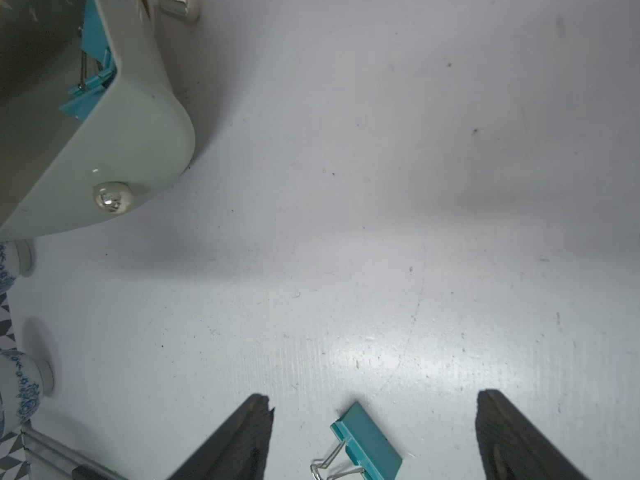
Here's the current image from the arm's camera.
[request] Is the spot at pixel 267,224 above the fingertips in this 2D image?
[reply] Yes.
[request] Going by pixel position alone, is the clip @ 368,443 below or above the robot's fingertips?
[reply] Below.
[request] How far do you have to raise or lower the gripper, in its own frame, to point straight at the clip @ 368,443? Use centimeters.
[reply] down by 10.9
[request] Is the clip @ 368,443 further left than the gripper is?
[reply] No.
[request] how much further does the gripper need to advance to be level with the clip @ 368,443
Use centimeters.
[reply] 4.8
